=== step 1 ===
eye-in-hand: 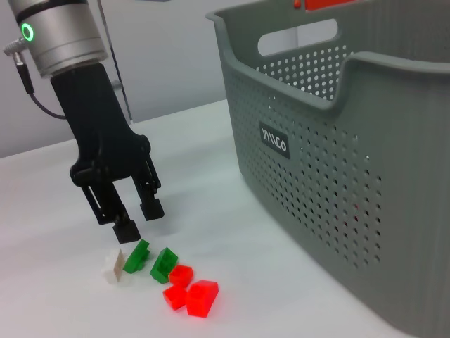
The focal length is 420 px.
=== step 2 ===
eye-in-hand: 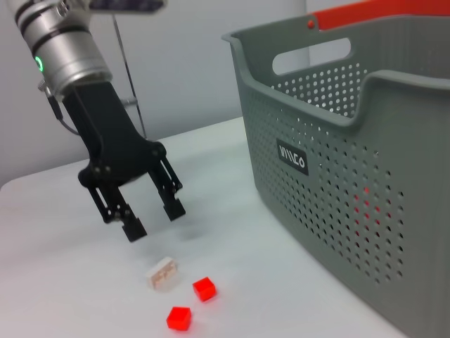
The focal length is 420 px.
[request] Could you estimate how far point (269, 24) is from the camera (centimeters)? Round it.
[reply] about 51 centimeters
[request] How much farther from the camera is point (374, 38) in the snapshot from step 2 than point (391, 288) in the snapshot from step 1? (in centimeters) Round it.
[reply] 27 centimeters
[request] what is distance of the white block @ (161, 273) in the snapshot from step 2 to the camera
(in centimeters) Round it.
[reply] about 43 centimeters
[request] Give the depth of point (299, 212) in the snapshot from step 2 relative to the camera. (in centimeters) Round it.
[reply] about 40 centimeters
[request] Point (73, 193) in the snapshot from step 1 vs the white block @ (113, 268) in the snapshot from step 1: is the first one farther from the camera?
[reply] yes
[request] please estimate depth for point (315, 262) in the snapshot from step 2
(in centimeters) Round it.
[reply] about 41 centimeters
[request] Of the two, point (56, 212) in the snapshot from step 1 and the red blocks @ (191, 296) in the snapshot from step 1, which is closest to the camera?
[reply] the red blocks @ (191, 296) in the snapshot from step 1
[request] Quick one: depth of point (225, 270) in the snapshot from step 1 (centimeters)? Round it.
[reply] about 39 centimeters
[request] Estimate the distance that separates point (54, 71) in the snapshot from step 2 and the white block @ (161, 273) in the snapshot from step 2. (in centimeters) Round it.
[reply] about 22 centimeters
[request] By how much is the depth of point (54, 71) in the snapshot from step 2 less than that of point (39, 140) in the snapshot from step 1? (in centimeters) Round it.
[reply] 38 centimeters
